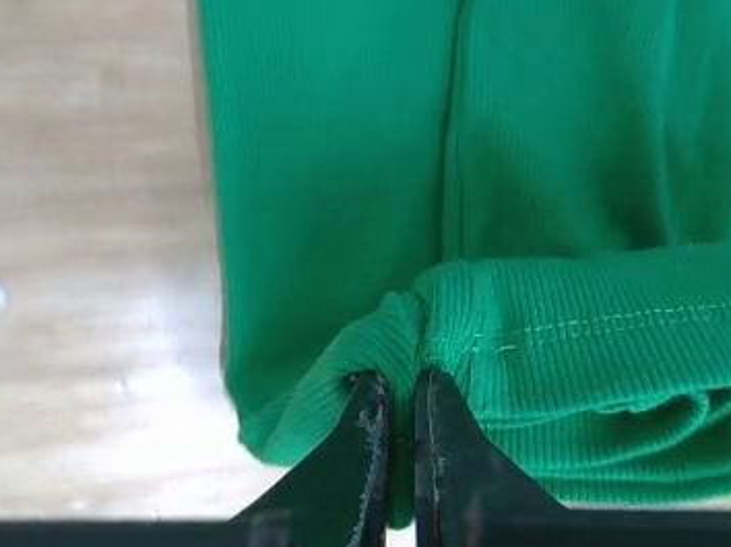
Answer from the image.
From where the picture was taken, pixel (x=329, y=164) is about 20.6 cm away.
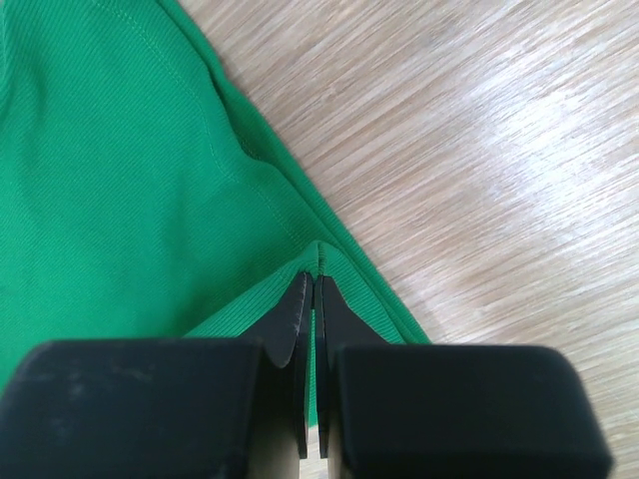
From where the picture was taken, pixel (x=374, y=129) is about 16.7 cm away.
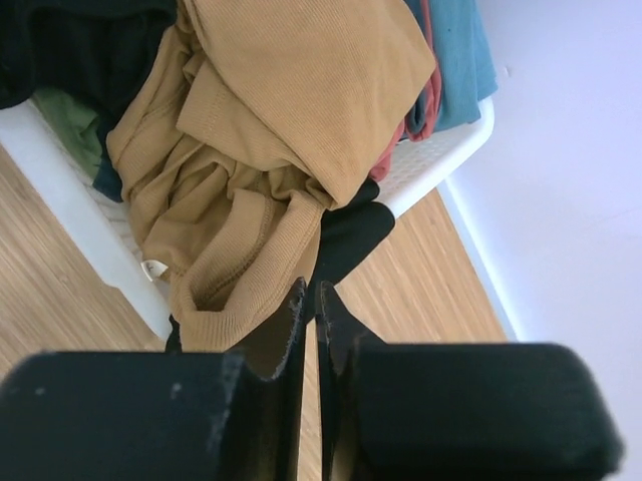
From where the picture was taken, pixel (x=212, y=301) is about 19.2 cm away.
